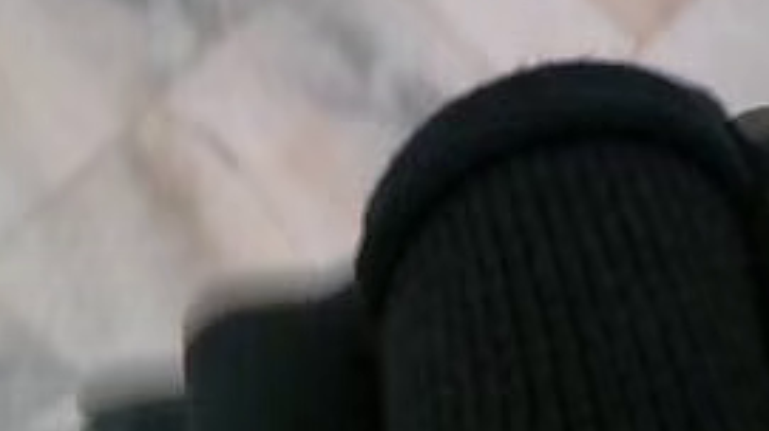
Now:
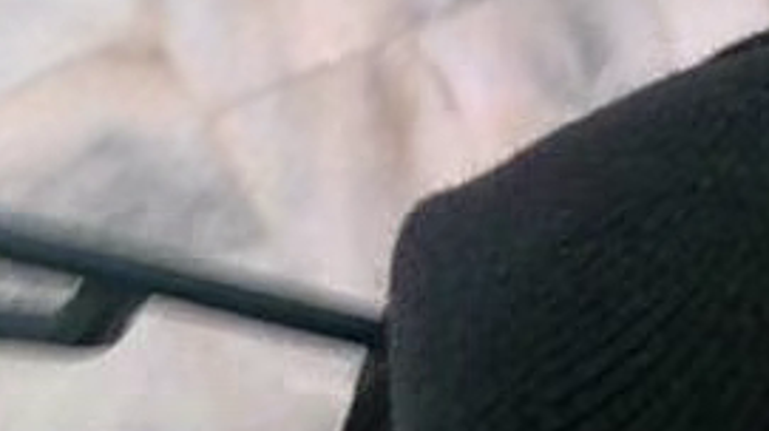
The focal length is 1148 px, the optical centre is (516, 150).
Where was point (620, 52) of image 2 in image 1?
[385, 38]
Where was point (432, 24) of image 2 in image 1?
[180, 82]
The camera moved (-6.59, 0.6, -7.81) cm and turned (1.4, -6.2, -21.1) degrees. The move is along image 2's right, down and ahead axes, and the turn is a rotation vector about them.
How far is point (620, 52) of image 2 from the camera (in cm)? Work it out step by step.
In image 1: (385, 38)
Lens distortion: small
Corrected for the turn = (385, 38) rotated by (-1.4, 6.2, 21.1) degrees = (551, 49)
Disparity in x = 551 - 620 = -69 px
Pixels from centre = 551 - 516 = 35 px
Depth = (focal length × move right - pixels from centre × move ahead) / disparity = (1148 × (-6.59) - 35 × (-7.81)) / (-69) = (-7565.32 - (-273.35)) / (-69) = -7291.97 / (-69) = 105.7 cm
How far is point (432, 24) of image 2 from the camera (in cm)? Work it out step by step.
In image 1: (180, 82)
Lens distortion: small
Corrected for the turn = (180, 82) rotated by (-1.4, 6.2, 21.1) degrees = (349, 20)
Disparity in x = 349 - 432 = -83 px
Pixels from centre = 349 - 516 = -167 px
Depth = (focal length × move right - pixels from centre × move ahead) / disparity = (1148 × (-6.59) - (-167) × (-7.81)) / (-83) = (-7565.32 - 1304.27) / (-83) = -8869.59 / (-83) = 106.9 cm
